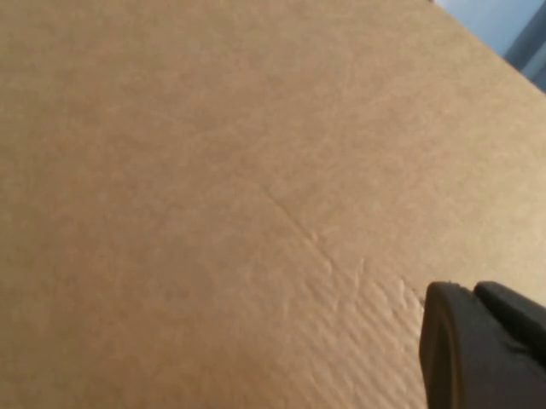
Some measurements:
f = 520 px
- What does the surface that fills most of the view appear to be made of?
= It appears to be made of cardboard or a similar heavy paper.
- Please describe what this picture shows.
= The picture is a close-up of a plain brown, cardboard-like surface with a faint diagonal crease, with a dark object at the lower right edge and a small bluish-grey area in the upper right corner.
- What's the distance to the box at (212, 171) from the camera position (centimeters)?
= 17.2
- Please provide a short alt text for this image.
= A close view of a creased brown surface with a dark gripper-like part at the lower right.
